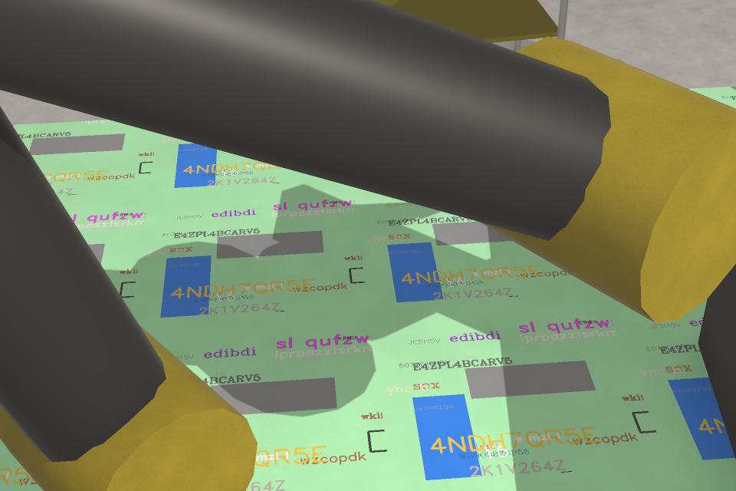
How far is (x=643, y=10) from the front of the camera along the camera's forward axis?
10.058ft

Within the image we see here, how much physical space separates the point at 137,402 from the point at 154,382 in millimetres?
13

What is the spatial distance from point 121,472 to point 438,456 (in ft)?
0.727

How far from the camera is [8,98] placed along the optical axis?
270.9 cm

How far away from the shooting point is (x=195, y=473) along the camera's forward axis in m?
0.467

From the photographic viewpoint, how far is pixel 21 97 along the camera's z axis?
2711 mm

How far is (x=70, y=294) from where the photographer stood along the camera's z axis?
1.309 feet

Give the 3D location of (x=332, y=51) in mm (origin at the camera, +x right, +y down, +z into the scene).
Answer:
(-11, -60, 341)

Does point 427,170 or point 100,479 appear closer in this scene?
point 427,170

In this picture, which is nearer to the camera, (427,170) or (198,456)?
(427,170)

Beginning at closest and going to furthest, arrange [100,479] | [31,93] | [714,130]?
[31,93] < [714,130] < [100,479]

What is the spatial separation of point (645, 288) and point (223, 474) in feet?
0.666

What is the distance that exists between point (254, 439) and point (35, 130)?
50.6 centimetres

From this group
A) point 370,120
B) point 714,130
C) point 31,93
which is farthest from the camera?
point 714,130

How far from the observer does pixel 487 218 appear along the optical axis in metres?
0.393

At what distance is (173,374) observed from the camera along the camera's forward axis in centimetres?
47.4

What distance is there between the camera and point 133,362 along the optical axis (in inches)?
17.31

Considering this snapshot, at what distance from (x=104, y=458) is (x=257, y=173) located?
430 mm

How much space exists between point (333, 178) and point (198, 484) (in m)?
0.172

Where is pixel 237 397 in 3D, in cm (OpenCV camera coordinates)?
(-7.6, 8.9, 64.9)

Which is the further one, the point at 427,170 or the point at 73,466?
the point at 73,466

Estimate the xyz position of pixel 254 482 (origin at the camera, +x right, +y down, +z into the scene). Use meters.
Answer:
(-0.061, 0.127, 0.596)

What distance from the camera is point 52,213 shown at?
15.30 inches
